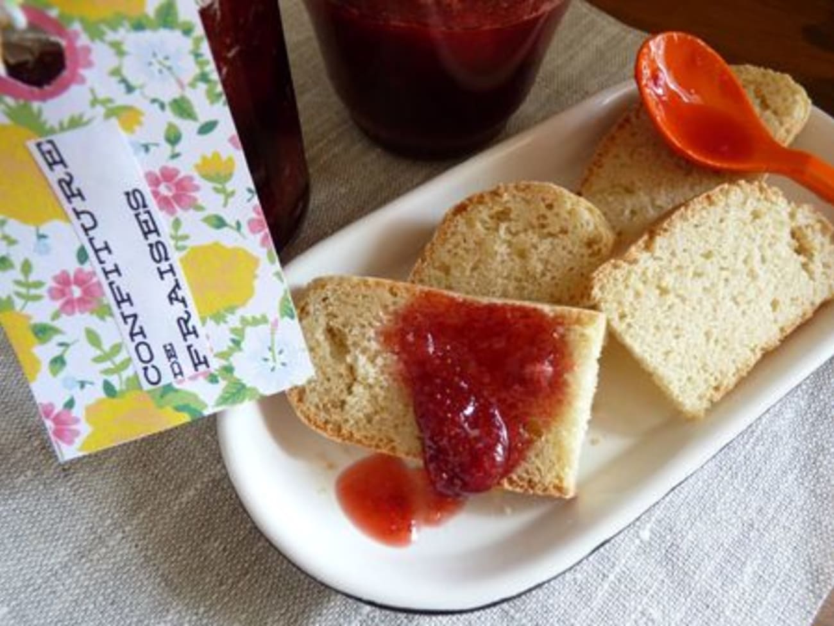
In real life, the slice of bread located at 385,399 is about 78 mm long.
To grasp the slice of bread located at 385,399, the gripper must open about 46 mm.
